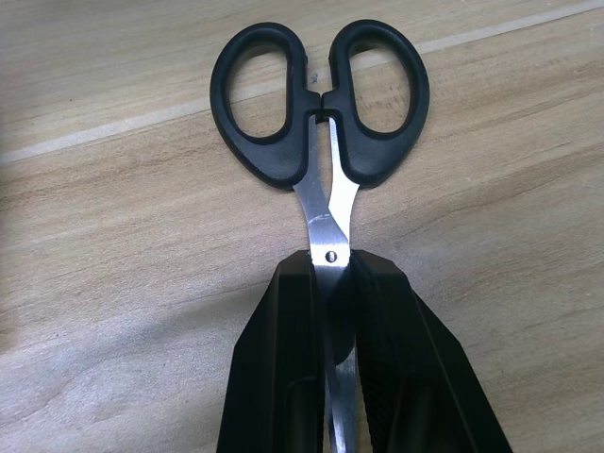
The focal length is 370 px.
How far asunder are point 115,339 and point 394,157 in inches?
3.70

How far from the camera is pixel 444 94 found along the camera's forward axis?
118mm

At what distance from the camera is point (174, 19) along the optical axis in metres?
0.124

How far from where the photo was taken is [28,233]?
4.24 inches

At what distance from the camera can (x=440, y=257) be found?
108 mm

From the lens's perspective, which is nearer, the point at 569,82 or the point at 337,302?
the point at 337,302

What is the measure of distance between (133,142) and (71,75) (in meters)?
0.034

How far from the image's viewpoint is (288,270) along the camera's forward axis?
0.280 ft

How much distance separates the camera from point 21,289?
0.104 meters

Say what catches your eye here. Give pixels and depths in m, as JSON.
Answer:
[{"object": "scissors", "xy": [321, 105], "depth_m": 0.110}]

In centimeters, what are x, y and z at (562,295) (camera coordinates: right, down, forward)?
(7.5, 1.9, 10.6)

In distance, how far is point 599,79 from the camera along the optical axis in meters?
0.120

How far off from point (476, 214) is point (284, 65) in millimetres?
76

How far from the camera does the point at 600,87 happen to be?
119 millimetres

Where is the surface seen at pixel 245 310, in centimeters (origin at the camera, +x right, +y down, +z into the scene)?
(-1.6, 2.3, 10.4)

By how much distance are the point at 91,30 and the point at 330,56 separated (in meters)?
0.082
